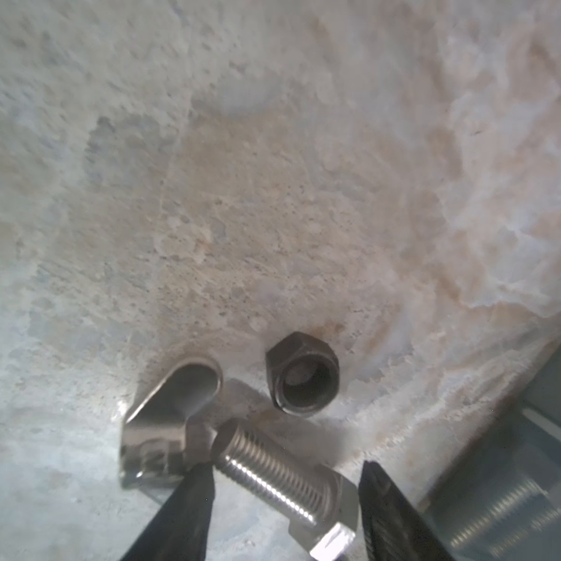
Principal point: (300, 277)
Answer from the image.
Could you work out the 3D offset from the gripper's fingertips to the hex bolt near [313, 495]? Three numbers please, in inches, along the camera axes: x right, y down, z forward.
(0.4, 0.4, 0.3)

In inches, what are the coordinates of the hex nut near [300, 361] in a camera-aligned frame (x right, y down, z forward) whose origin is the gripper's fingertip point?
(0.2, -1.3, -0.1)

